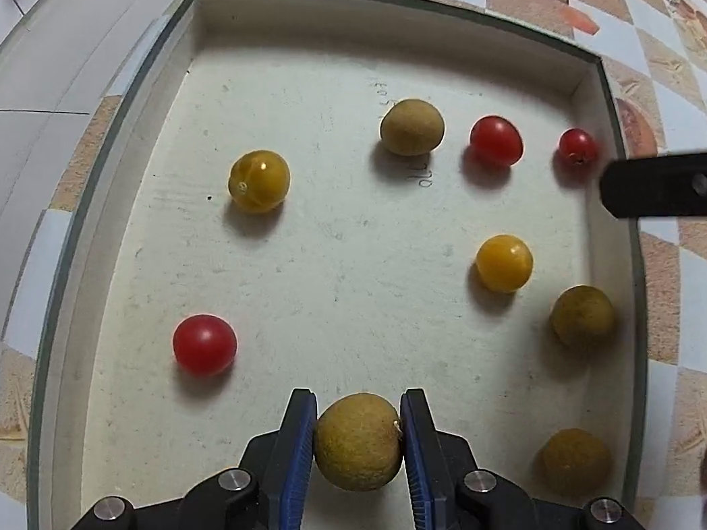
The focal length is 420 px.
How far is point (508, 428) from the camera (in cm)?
14.7
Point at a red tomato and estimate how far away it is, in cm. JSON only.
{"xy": [203, 340], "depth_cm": 12.7}
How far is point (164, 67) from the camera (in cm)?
15.1
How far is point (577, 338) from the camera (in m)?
0.14
